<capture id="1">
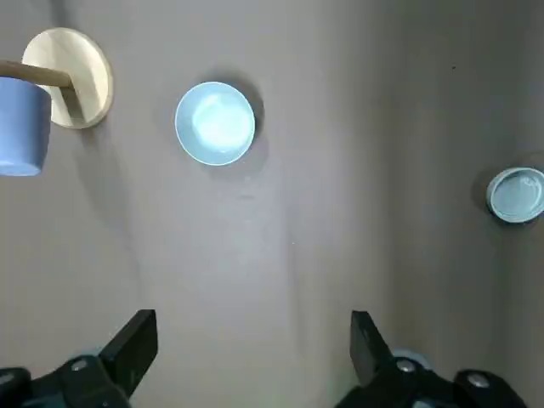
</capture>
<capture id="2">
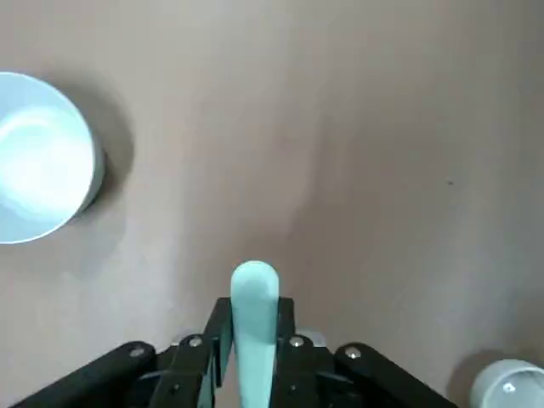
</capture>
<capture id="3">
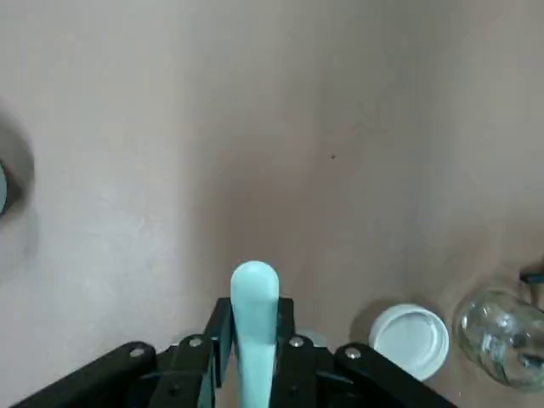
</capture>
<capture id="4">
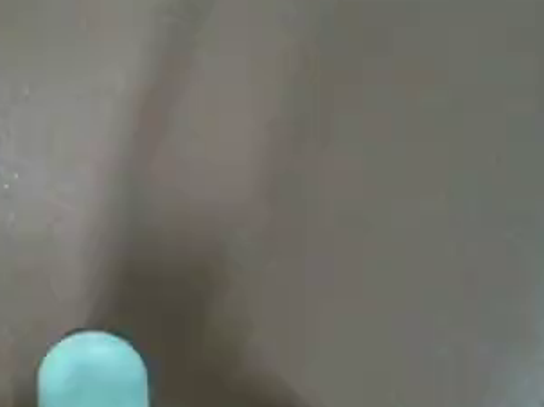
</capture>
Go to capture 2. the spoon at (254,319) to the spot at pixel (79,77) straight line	25.4 centimetres.
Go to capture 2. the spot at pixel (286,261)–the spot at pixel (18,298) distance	22.7 centimetres.
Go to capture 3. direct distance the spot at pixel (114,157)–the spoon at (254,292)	22.9 centimetres.
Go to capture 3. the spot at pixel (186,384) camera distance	8.1 centimetres.
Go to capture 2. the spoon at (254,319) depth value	14.3 centimetres.
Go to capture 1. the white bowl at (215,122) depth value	51.9 centimetres.
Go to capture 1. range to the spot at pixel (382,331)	59.0 centimetres.
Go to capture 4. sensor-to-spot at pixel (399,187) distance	14.0 centimetres.
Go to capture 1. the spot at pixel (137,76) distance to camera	51.7 centimetres.
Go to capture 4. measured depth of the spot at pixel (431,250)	14.4 centimetres.
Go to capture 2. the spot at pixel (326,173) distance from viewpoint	28.7 centimetres.
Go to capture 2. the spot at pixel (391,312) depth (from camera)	29.6 centimetres.
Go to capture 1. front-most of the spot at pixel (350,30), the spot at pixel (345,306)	The spot at pixel (350,30).
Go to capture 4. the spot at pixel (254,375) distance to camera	14.1 centimetres.
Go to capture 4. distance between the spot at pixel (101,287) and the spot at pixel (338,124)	5.5 centimetres.
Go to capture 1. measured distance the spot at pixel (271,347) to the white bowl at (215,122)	42.3 centimetres.
